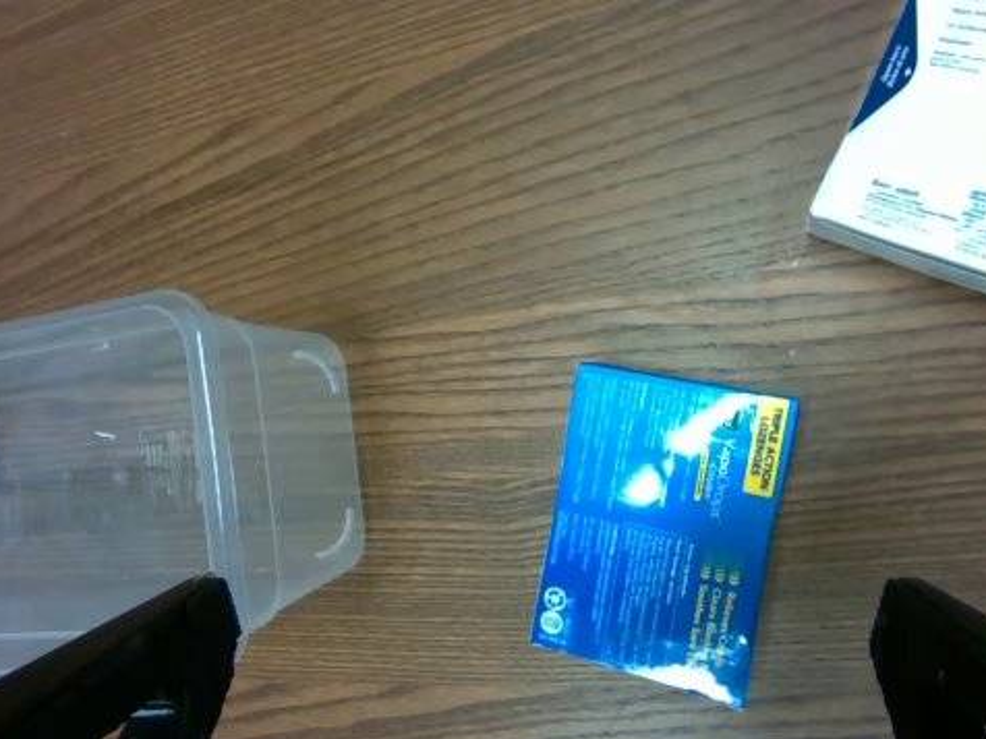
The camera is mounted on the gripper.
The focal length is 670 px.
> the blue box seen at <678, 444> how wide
That'd be about 0.078 meters.
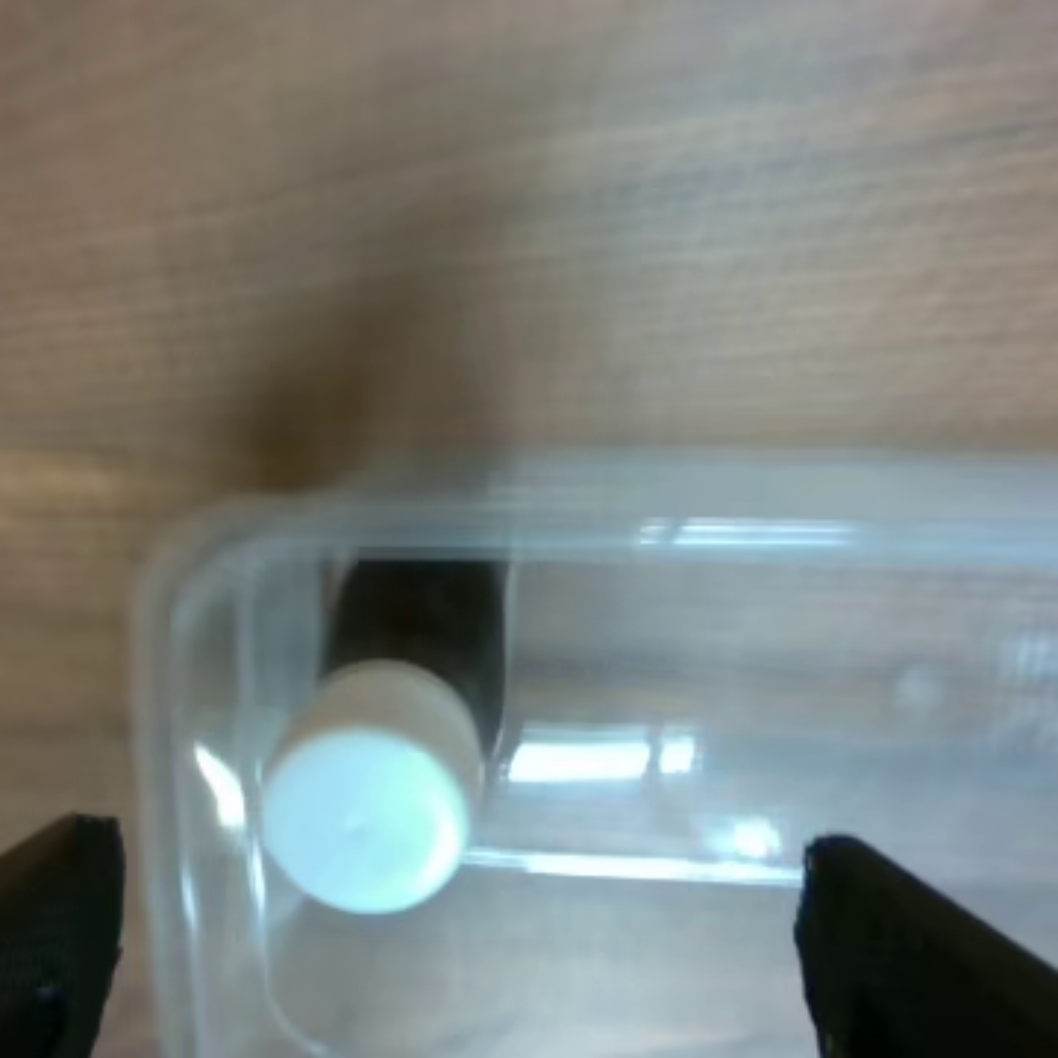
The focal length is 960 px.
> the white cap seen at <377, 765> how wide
That'd be about 0.028 meters.
